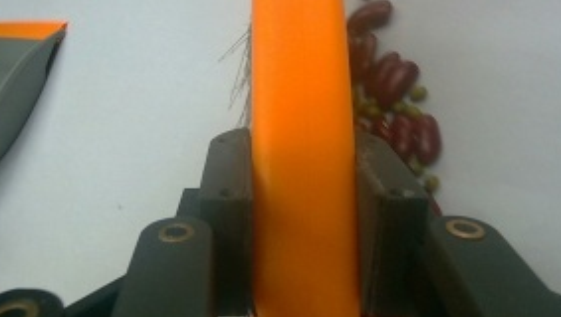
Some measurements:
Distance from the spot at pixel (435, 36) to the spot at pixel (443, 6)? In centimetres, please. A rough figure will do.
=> roughly 1 centimetre
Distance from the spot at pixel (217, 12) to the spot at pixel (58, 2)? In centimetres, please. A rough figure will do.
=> roughly 17 centimetres
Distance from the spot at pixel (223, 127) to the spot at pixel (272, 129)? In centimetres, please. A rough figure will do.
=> roughly 9 centimetres
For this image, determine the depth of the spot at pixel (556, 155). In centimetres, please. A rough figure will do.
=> roughly 11 centimetres
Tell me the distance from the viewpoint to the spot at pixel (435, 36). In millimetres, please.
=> roughly 138 millimetres
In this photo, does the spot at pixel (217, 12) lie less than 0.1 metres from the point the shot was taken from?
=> no
